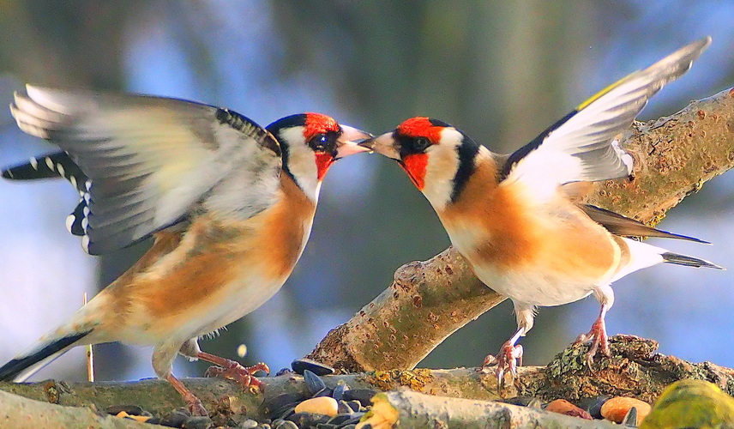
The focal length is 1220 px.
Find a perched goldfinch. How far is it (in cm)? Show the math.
Position in the image: (538, 202)
Opposite edges: (448, 231), (707, 45)
Size in the image = √((707 - 448)² + (231 - 45)²) = 319 px
Actual size ≈ 9.2 cm
Depth = focal length × actual size / size in the image = 1220 × 9.2 / 319 = 35.2 cm
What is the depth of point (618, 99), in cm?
32.5
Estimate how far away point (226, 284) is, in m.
0.336
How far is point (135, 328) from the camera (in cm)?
33.9
